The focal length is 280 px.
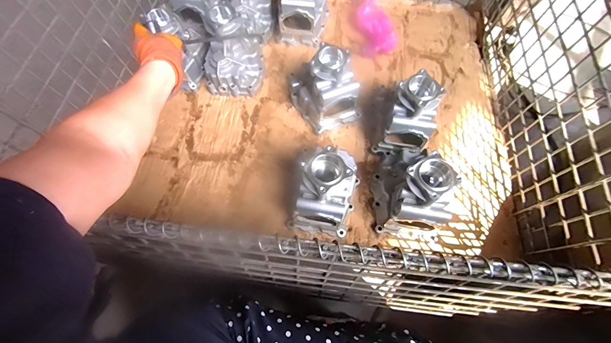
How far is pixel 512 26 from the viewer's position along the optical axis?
0.860 meters

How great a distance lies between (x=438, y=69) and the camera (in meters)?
0.972

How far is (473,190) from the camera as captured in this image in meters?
0.796

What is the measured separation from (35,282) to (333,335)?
38.0 centimetres

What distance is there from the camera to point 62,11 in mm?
648

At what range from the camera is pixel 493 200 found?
779 millimetres

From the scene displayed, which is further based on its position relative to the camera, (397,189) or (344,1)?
(344,1)

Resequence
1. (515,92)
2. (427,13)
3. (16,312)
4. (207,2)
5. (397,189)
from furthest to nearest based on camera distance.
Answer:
(427,13), (207,2), (515,92), (397,189), (16,312)

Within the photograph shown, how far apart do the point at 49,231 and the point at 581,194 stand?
2.688 ft

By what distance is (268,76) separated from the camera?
96.8 centimetres

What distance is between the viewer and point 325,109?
0.785 m

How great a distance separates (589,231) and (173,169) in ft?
3.216

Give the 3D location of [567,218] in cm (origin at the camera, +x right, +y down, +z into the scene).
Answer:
(55.3, 9.9, 59.8)

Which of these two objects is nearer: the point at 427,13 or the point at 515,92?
the point at 515,92

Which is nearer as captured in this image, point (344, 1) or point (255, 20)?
point (255, 20)

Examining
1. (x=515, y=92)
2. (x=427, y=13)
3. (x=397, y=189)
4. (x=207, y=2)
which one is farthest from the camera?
(x=427, y=13)

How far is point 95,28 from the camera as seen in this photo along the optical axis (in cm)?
74.0

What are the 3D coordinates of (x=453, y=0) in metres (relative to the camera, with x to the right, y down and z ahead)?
(0.552, -0.639, 1.054)

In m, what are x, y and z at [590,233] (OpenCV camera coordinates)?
(0.536, 0.116, 0.532)

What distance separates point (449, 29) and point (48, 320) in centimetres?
124.2

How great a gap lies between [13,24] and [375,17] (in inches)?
37.33

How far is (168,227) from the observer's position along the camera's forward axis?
0.390 meters

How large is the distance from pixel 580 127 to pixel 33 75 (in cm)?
115.6
